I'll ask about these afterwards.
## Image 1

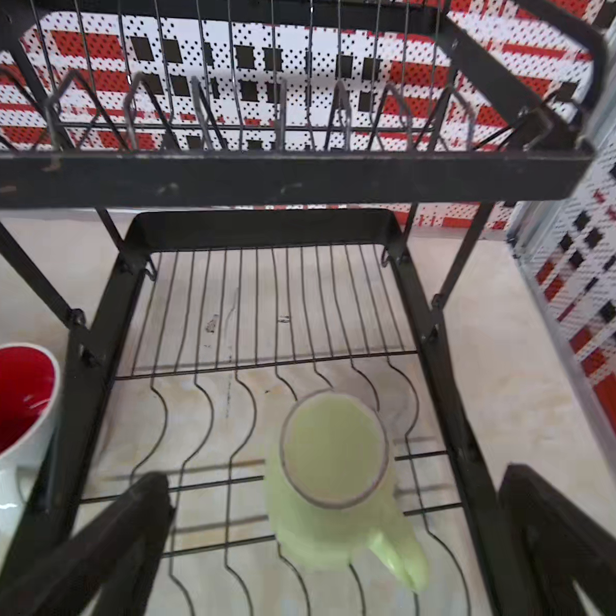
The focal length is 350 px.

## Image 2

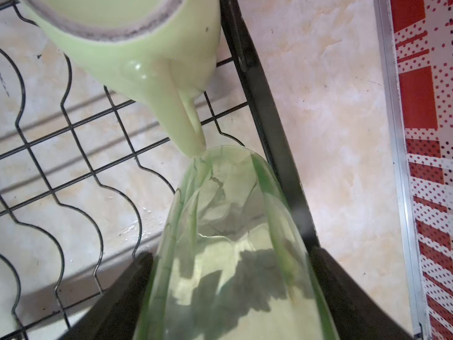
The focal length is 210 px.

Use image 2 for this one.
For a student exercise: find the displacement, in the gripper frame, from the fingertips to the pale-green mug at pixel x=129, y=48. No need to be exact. 1 inch left, 3 inches up and 1 inch forward
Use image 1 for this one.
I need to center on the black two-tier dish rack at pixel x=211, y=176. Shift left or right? Left
